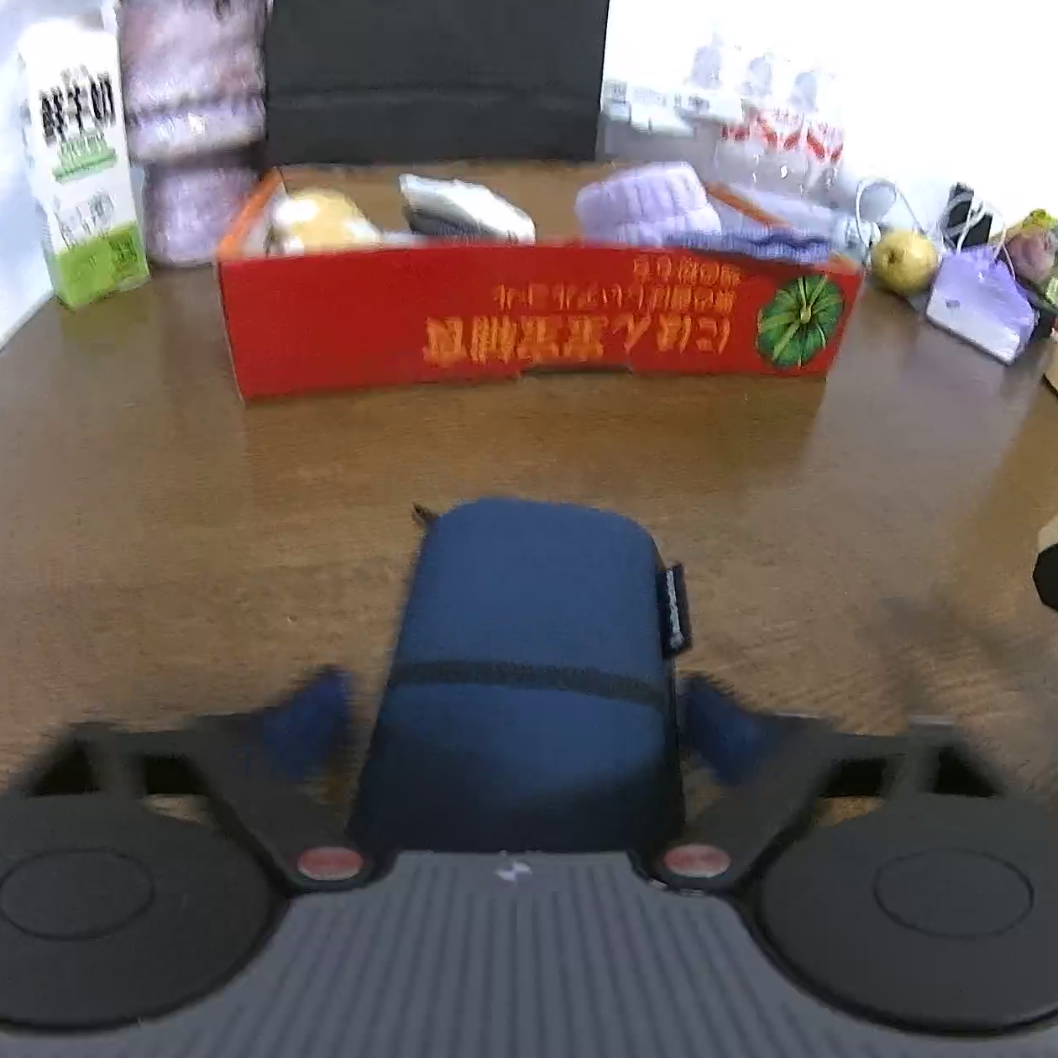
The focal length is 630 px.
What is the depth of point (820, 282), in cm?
28.4
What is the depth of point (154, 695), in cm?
15.4
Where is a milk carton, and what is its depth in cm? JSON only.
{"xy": [73, 86], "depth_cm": 26.9}
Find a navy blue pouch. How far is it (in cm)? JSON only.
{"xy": [526, 726], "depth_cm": 12.3}
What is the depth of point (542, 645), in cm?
13.9
